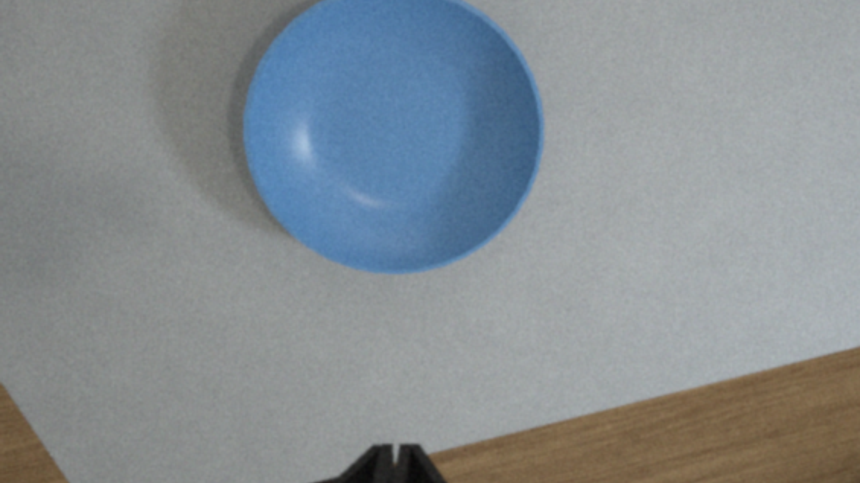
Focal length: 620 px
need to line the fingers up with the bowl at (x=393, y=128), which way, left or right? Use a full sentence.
The side of the gripper that the bowl at (x=393, y=128) is on is the left.
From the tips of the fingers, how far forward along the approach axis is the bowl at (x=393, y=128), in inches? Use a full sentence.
Counting only the direction the gripper points, the bowl at (x=393, y=128) is ahead of the jaw tips by 12.8 in.
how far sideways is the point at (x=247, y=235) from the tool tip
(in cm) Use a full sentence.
The lateral move that lines the hand up with the point at (x=247, y=235) is 13.8 cm left.
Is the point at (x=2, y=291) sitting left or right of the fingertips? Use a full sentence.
Relative to the end effector, the point at (x=2, y=291) falls on the left.
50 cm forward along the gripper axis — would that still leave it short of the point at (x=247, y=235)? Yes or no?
no
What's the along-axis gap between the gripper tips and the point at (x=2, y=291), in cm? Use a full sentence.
Looking down the gripper's axis, the fingertips are behind the point at (x=2, y=291) by 29.0 cm.
